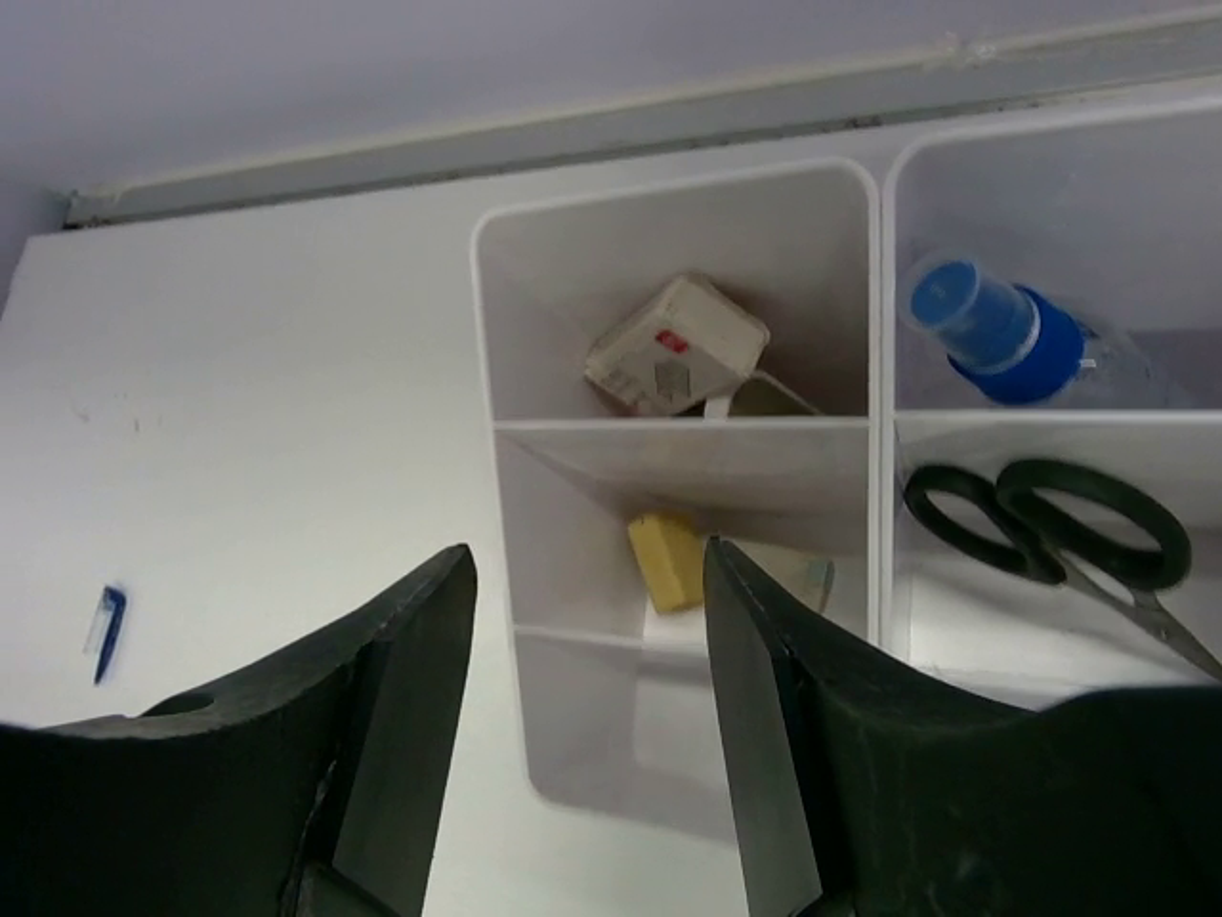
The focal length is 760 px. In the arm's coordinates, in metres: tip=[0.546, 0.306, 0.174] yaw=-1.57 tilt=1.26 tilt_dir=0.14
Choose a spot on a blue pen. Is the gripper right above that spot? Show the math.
Blue pen: at (111, 602)
Where the gripper would land: (754, 638)
Offset right in the image ~ -0.350 m
Offset up in the image ~ 0.040 m
Image right, in the arm's axes = (cos(yaw), sin(yaw)) = (cos(-1.57), sin(-1.57)) = (0.001, -1.000)
Image up, in the arm's axes = (-sin(yaw), cos(yaw)) = (1.000, 0.001)
Move = offset right * image right + offset up * image up = -0.350 * (0.001, -1.000) + 0.040 * (1.000, 0.001) = (0.040, 0.350) m
New position = tip + move = (0.546, 0.306) + (0.040, 0.350) = (0.586, 0.656) m
Distance to move = sqrt(0.040**2 + 0.350**2) = 0.352 m
Lined up (within 0.02 m)? 0.352 >= 0.02, so no
